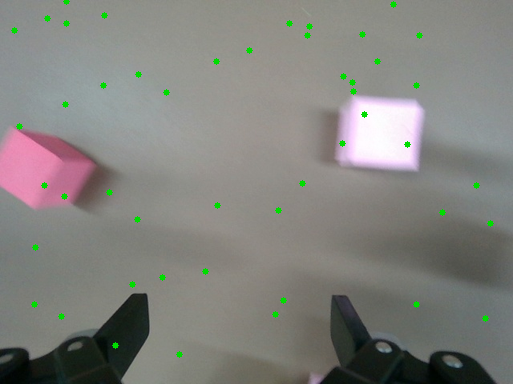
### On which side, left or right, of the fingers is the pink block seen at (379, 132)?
right

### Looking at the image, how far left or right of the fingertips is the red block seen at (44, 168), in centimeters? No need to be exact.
21 centimeters left

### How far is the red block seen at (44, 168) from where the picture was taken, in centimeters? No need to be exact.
approx. 31 centimeters

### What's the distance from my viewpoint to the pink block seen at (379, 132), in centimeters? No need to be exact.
approx. 29 centimeters

